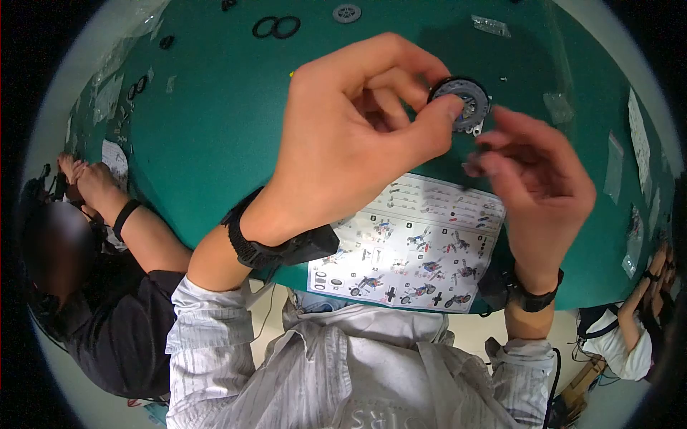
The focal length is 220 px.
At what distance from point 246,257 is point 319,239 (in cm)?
6.9

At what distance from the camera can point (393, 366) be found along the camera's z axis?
10.84 inches

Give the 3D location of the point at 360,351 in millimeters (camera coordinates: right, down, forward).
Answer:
(7, 192, 307)

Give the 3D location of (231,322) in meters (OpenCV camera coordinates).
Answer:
(-0.153, 0.116, 0.221)

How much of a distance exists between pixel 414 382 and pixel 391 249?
0.635ft

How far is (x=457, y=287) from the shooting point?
26.4 cm

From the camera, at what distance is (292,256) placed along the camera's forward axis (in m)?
0.20

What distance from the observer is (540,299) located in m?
0.16

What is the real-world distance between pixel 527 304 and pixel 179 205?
47.5 centimetres

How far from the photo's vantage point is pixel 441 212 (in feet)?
0.77

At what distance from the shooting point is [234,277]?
0.732 feet

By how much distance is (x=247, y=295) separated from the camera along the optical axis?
2.219ft

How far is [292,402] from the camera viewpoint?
201mm

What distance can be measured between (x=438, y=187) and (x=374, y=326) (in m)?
0.26

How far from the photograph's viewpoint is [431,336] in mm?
394

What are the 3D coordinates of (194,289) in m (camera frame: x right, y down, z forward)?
(-0.197, 0.075, 0.208)

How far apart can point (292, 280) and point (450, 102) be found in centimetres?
26.6
